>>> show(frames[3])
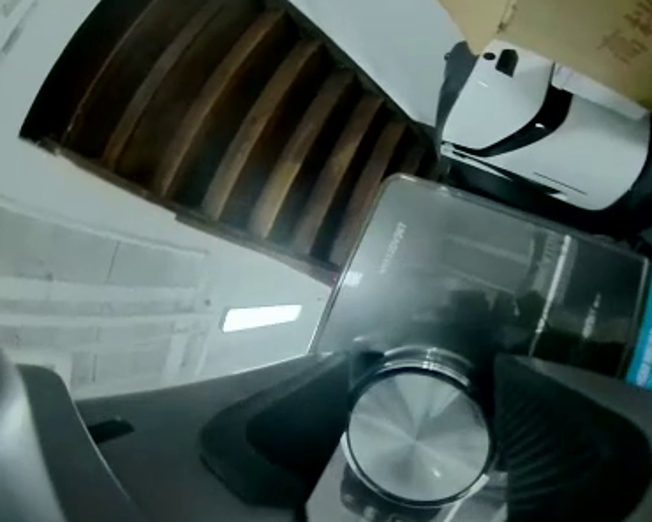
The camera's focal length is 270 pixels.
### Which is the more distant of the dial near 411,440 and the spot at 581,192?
The spot at 581,192.

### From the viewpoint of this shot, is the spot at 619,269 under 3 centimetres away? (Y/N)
N.

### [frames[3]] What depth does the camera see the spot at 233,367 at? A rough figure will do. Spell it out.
Two hundred fifty-nine centimetres.

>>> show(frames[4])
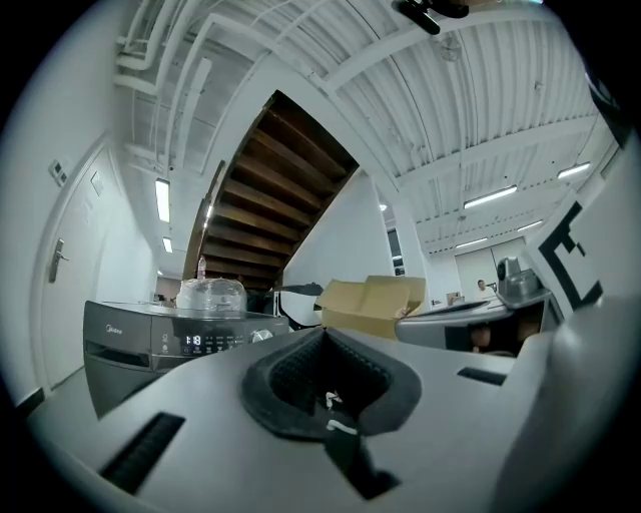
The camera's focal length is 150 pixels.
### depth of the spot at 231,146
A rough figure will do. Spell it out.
One hundred twenty-one centimetres.

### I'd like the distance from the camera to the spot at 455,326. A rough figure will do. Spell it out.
Eight centimetres.

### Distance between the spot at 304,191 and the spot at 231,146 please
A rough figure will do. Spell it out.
Ninety-six centimetres.

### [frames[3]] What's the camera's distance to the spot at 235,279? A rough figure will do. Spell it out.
Two hundred fifty-nine centimetres.

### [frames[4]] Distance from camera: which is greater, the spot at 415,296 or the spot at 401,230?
The spot at 401,230.

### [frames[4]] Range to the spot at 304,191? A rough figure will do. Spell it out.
One hundred seventy-six centimetres.

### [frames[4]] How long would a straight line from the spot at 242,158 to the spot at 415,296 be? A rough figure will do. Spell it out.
One hundred ninety-three centimetres.

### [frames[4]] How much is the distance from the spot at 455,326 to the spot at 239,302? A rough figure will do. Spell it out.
One hundred thirty-five centimetres.

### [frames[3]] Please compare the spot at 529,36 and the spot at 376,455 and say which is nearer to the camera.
The spot at 376,455.

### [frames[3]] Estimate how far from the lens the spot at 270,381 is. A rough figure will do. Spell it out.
Seven centimetres.

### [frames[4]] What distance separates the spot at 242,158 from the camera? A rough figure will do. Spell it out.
One hundred nineteen centimetres.

